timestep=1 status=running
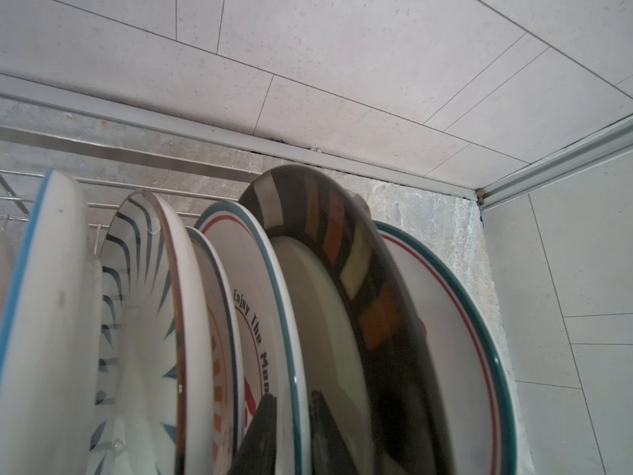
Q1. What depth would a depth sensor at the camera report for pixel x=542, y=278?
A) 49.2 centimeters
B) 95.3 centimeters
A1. A

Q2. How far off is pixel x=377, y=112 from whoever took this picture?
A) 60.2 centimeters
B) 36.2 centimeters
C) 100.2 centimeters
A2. B

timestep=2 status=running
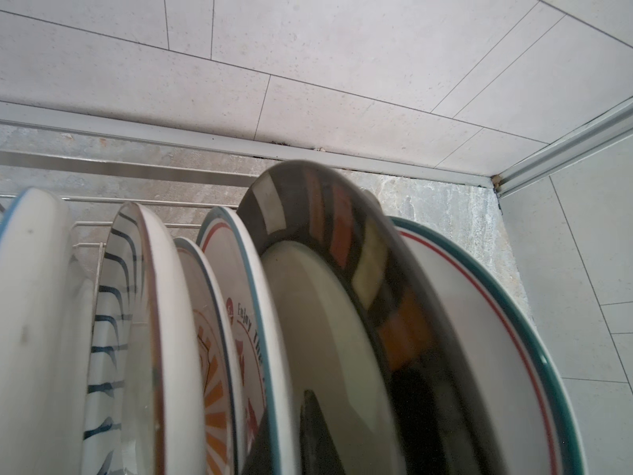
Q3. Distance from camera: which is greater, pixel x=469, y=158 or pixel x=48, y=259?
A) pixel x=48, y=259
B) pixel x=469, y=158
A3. B

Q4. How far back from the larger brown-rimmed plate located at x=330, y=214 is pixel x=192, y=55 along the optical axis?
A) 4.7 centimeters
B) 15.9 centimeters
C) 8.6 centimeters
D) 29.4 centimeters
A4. B

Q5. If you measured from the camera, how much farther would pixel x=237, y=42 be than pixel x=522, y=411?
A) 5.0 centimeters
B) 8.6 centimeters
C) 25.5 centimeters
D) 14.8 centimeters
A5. D

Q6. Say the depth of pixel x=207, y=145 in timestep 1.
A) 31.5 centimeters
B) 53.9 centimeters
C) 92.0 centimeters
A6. A

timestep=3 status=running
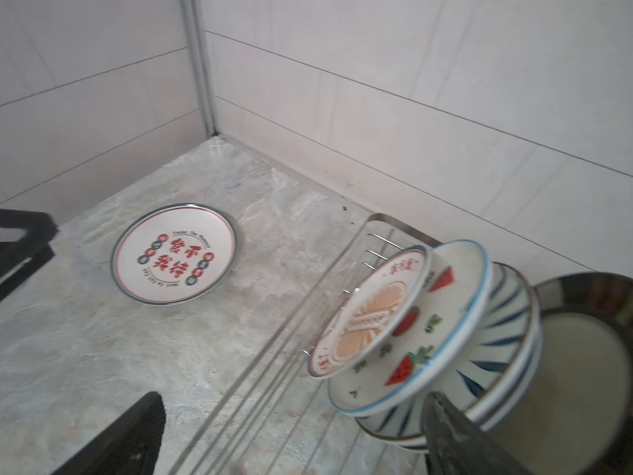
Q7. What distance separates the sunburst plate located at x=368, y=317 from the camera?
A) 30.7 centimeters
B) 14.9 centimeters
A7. A

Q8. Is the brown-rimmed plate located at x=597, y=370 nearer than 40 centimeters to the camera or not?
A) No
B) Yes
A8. B

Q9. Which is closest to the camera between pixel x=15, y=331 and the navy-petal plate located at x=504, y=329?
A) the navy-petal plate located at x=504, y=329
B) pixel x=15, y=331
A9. A

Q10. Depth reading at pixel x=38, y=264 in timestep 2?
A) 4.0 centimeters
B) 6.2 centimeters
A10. B

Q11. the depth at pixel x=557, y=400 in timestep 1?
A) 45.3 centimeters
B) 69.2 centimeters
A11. A

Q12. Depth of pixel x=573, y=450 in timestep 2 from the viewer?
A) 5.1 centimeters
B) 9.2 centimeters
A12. B

